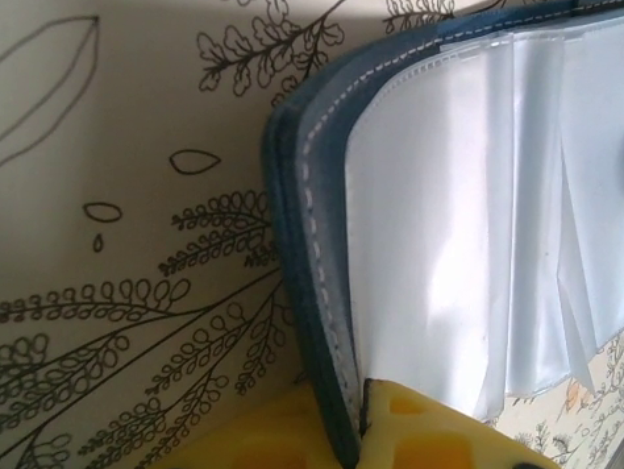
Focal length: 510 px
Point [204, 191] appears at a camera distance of 7.1 cm.
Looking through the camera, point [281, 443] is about 7.1 cm away.
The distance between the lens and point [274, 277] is 8.4 cm.
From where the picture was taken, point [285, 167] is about 6.5 cm away.
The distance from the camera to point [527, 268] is 12.5 cm.
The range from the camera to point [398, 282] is 9.5 cm.
